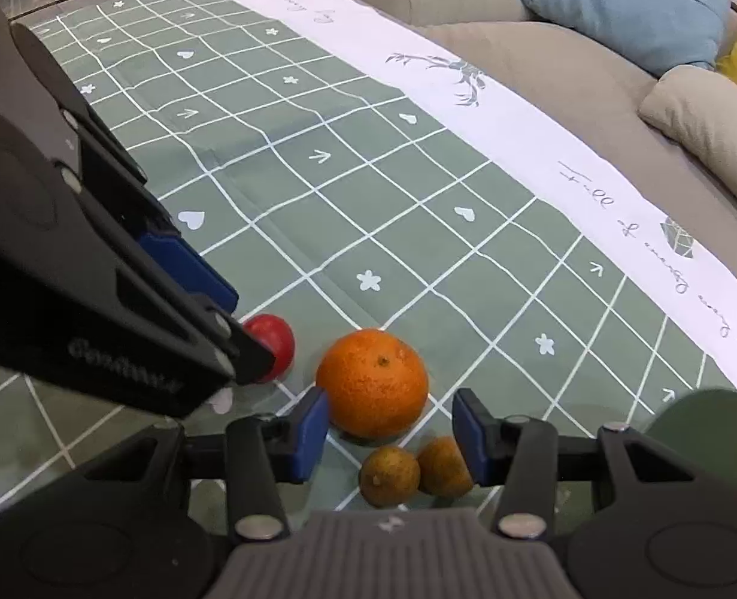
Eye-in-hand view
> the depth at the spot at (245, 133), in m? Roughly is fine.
0.28 m.
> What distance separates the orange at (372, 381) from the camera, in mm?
172 mm.
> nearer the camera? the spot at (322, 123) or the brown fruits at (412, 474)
The brown fruits at (412, 474).
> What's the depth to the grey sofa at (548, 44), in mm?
580 mm.
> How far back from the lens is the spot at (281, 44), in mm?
379 mm.
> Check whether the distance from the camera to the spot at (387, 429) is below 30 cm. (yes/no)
Yes.
